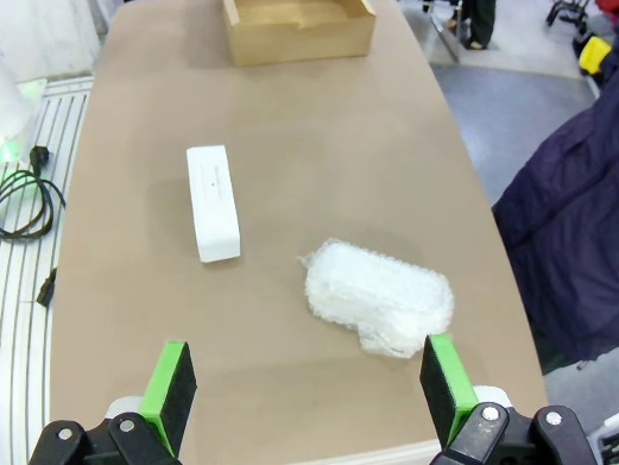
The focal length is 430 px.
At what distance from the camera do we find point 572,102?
2.19 meters

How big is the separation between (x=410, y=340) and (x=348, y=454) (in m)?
0.14

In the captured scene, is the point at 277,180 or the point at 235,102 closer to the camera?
the point at 277,180

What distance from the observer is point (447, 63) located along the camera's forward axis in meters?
2.17

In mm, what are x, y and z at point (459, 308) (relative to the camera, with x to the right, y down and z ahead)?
(186, 95, 514)

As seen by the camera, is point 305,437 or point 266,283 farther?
point 266,283

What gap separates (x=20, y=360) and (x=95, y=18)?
6.392 ft

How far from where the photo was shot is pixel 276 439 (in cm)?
42.1

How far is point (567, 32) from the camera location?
2.65 meters

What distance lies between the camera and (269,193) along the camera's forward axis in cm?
57.0

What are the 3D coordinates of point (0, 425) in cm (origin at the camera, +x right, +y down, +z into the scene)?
(-46.5, 29.3, 48.9)

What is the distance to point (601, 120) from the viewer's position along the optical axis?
0.50 meters

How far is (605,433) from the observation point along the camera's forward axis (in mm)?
1193

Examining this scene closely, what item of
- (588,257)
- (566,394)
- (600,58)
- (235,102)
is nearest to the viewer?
(588,257)

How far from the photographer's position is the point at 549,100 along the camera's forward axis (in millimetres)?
2155

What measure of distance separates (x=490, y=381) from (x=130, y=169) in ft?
1.80

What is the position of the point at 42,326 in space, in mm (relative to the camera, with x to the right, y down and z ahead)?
(-412, 146, 571)

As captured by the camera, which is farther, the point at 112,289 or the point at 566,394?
the point at 566,394

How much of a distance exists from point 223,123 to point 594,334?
2.179 ft

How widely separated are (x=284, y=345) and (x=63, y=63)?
1.93m

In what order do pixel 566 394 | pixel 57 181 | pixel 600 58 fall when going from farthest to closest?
pixel 600 58 > pixel 566 394 > pixel 57 181

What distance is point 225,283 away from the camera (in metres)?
0.50

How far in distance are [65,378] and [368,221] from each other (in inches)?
16.66
